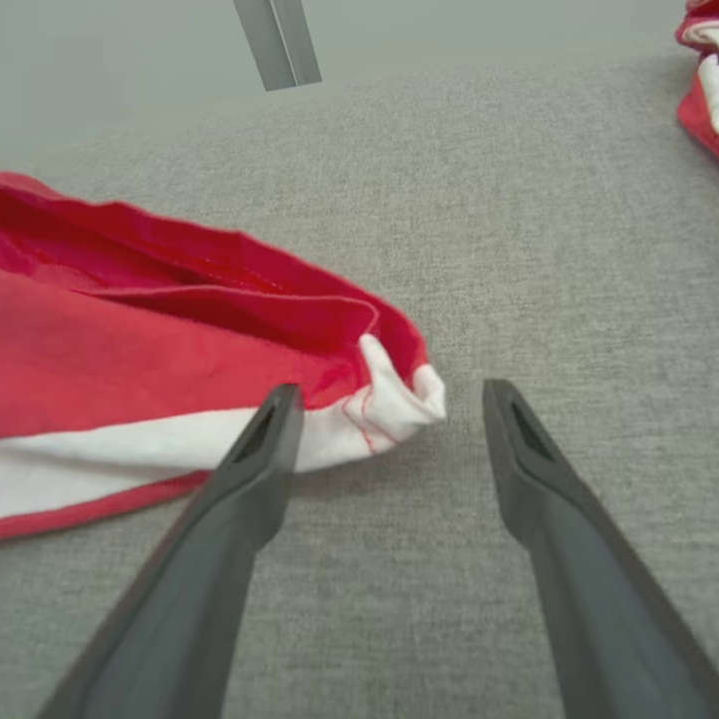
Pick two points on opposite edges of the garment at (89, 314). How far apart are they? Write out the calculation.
True span ~ 8.1 cm
Edge pixels: (89, 203), (89, 519)
Span in pixels = 519 - 203 = 316 px
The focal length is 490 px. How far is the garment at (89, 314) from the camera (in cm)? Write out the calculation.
Depth = focal length * true span / span in pixels = 490 * 8.1 / 316 = 12.6 cm
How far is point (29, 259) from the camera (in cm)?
13.3
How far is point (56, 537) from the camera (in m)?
0.124
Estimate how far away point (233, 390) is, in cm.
11.6
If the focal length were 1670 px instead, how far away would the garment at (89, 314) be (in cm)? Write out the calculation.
Depth = focal length * true span / span in pixels = 1670 * 8.1 / 316 = 42.8 cm
